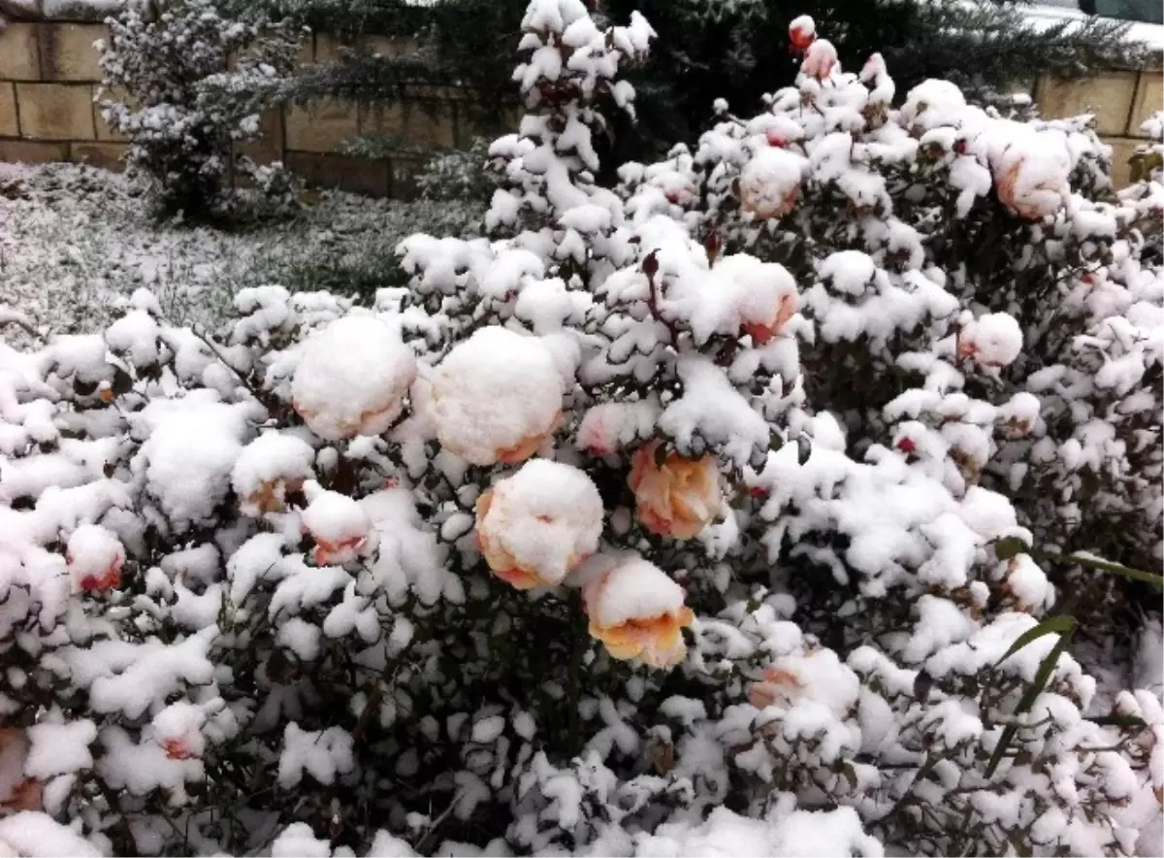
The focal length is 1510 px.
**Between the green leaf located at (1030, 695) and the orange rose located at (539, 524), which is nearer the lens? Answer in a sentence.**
Between the orange rose located at (539, 524) and the green leaf located at (1030, 695), the one that comes first in depth is the orange rose.

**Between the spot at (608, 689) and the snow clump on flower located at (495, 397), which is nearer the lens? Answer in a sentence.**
Between the snow clump on flower located at (495, 397) and the spot at (608, 689), the one that comes first in depth is the snow clump on flower located at (495, 397).

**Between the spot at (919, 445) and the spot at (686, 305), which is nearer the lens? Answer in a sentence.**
Between the spot at (686, 305) and the spot at (919, 445), the one that comes first in depth is the spot at (686, 305).

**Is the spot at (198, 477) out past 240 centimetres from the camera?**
No.

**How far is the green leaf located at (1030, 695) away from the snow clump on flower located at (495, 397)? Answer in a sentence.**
Measured in 3D, the distance from the green leaf located at (1030, 695) to the snow clump on flower located at (495, 397) is 51.2 centimetres.

